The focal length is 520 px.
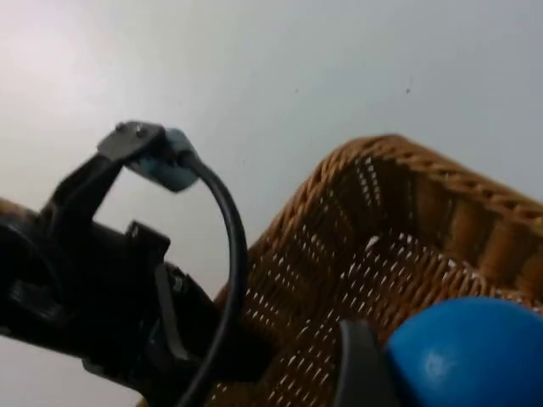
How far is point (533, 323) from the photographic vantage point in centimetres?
10.2

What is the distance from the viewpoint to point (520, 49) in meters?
0.465

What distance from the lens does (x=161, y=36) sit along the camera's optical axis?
0.532 m

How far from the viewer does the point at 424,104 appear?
1.512ft

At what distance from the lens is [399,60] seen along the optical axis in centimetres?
48.0

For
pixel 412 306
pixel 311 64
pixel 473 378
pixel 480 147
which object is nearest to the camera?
pixel 473 378

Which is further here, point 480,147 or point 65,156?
point 65,156

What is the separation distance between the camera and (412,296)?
1.263 feet

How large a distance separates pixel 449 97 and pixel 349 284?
196 mm

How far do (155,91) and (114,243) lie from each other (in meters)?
0.303

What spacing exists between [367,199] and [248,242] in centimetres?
11.5

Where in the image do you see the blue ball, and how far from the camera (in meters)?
(467, 356), 0.095 meters

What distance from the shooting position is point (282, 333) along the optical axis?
1.243ft

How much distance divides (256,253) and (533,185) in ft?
0.788

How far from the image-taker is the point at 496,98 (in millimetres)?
452

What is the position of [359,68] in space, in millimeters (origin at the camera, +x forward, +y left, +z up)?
(484, -82, 140)

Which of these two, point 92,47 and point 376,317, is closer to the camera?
point 376,317

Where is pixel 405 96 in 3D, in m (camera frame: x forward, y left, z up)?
(0.467, -0.120, 0.110)
